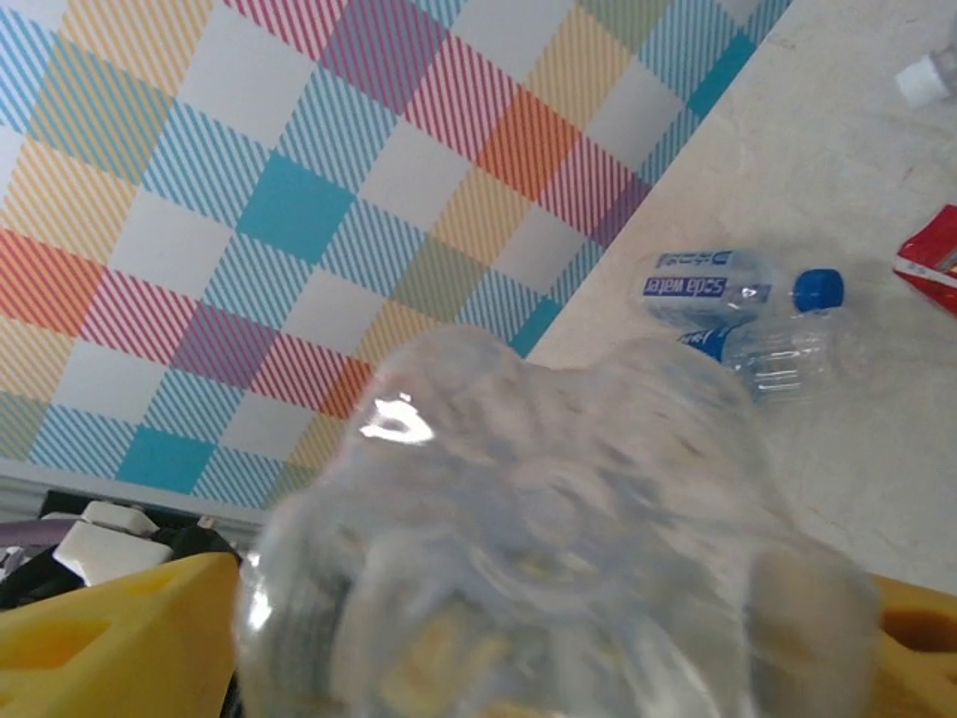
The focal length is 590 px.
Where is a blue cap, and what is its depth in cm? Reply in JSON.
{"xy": [818, 287], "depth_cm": 39.3}
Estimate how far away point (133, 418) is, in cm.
65.1
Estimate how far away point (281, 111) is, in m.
0.523
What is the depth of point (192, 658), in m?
0.077
